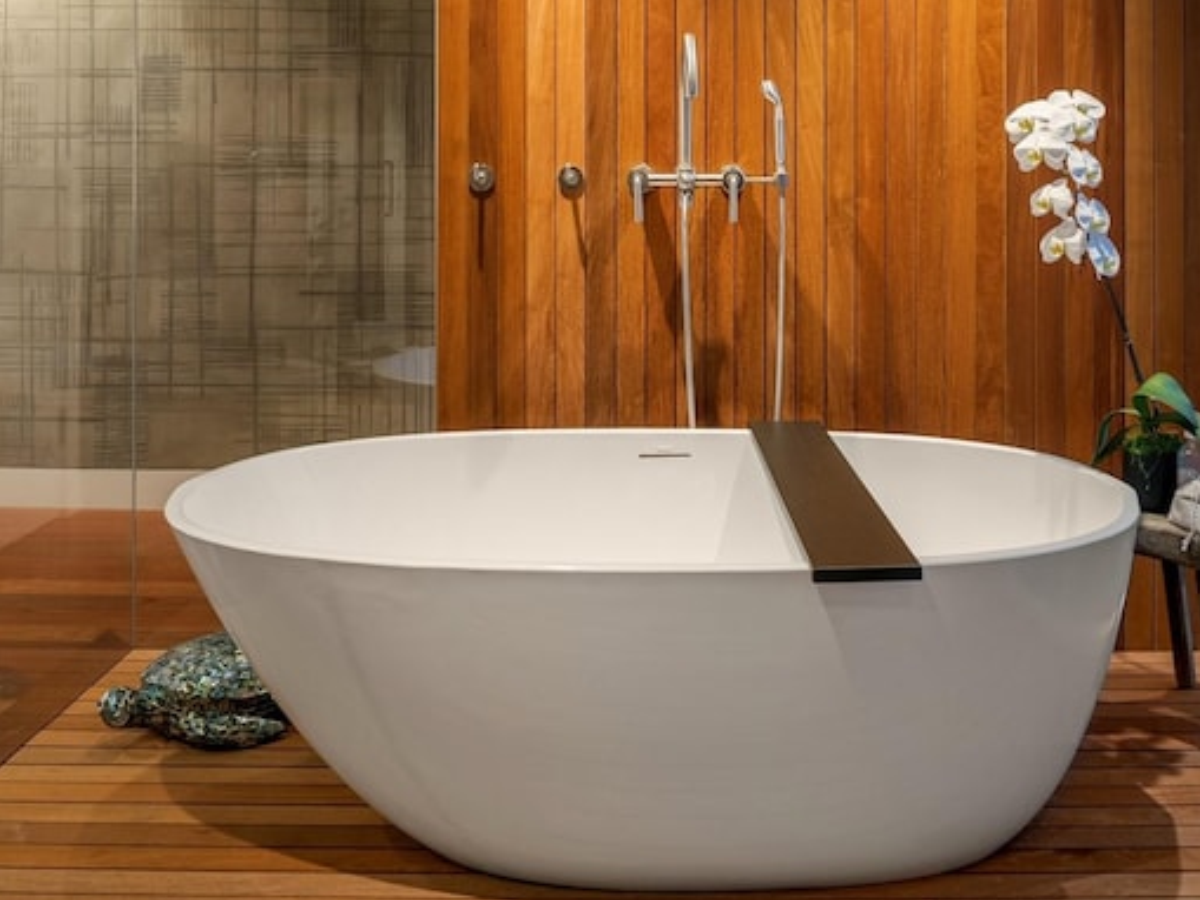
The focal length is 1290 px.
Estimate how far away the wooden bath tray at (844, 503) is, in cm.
196.2
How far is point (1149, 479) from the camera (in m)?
2.504
